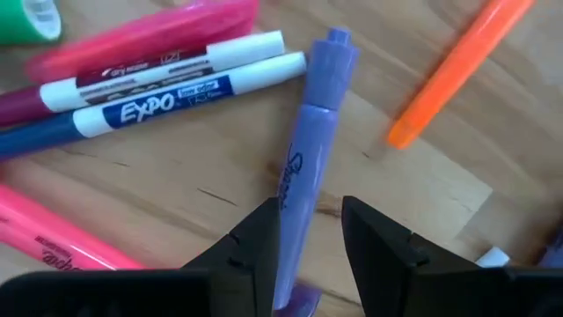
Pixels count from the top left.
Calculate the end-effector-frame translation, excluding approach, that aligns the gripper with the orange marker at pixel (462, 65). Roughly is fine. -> Roughly 6 cm right and 5 cm up.
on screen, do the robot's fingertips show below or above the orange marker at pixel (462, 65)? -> In the image, the robot's fingertips are below the orange marker at pixel (462, 65).
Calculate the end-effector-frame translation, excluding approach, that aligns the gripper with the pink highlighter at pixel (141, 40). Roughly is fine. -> Roughly 6 cm left and 6 cm up.
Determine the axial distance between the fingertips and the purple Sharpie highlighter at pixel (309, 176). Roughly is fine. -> 1 cm.
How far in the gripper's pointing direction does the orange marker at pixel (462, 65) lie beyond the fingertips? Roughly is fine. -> I'd say 3 cm.
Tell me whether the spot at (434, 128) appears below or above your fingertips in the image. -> The spot at (434, 128) appears above the fingertips in the image.
